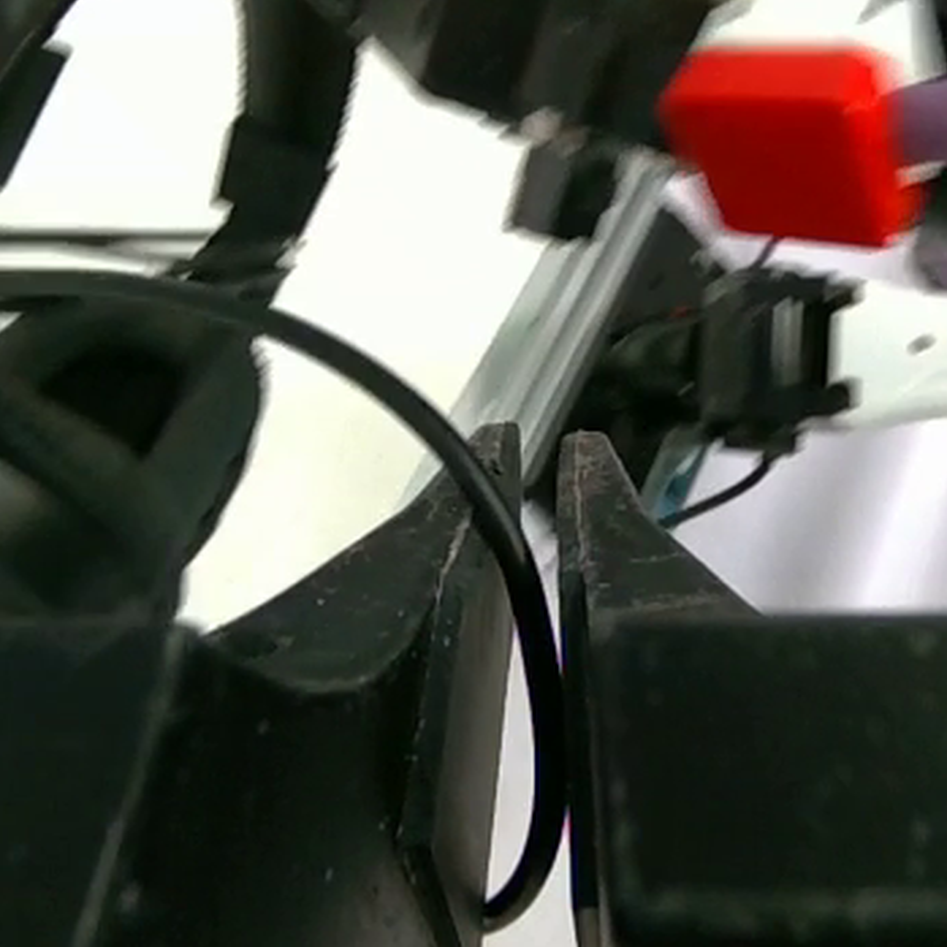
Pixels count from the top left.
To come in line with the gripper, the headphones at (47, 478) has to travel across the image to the right.
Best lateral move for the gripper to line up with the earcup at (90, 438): left.
